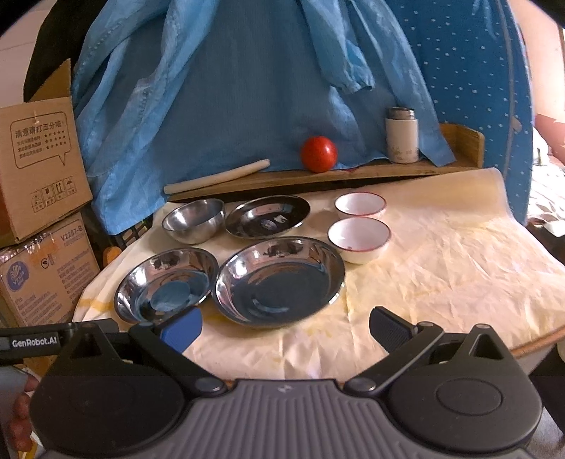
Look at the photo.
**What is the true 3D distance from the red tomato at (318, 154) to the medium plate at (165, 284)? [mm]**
About 344 millimetres

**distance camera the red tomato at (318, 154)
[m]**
About 0.458 metres

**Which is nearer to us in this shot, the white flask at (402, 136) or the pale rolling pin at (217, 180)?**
The white flask

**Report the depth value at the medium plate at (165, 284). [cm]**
About 36.8 centimetres

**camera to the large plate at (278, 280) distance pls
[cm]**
About 33.4 centimetres

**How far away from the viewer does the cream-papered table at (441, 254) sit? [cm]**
About 32.7 centimetres

